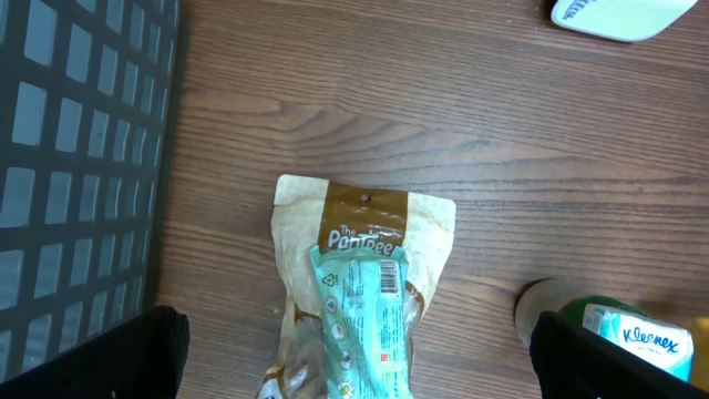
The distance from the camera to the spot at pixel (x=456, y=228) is 31.3 centimeters.
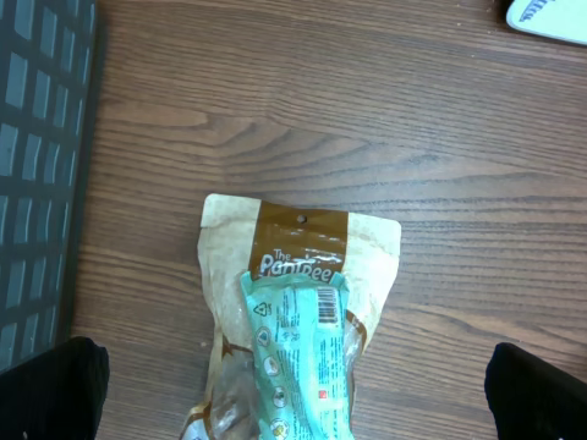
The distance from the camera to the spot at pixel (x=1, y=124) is 19.5 centimeters.
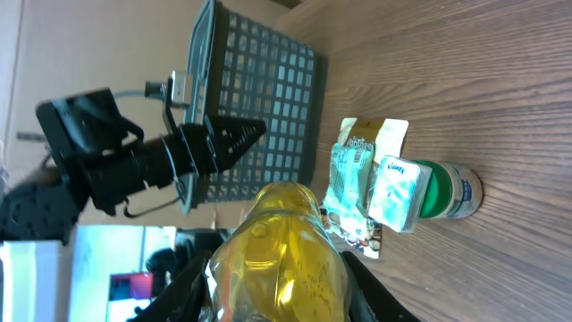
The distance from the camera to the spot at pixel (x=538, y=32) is 30.4 centimeters.
